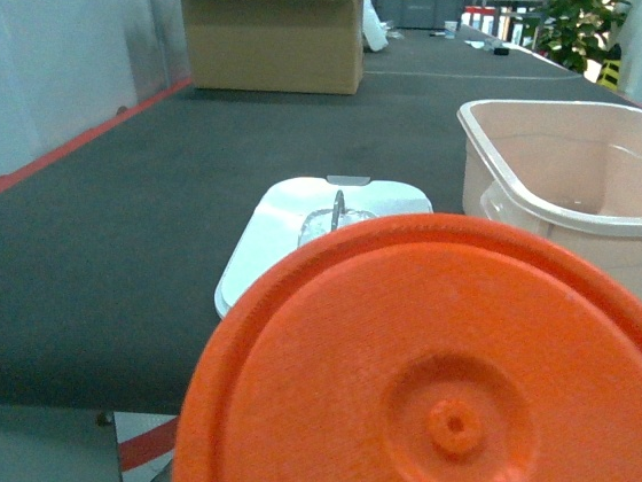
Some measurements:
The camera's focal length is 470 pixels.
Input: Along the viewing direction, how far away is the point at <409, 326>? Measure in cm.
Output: 8.0
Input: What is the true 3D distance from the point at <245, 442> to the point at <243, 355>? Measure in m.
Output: 0.014
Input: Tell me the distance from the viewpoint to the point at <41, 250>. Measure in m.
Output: 0.584
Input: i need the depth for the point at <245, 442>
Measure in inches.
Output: 2.9
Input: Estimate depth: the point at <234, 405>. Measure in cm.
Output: 7.8
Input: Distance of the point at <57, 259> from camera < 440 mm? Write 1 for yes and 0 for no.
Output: 0
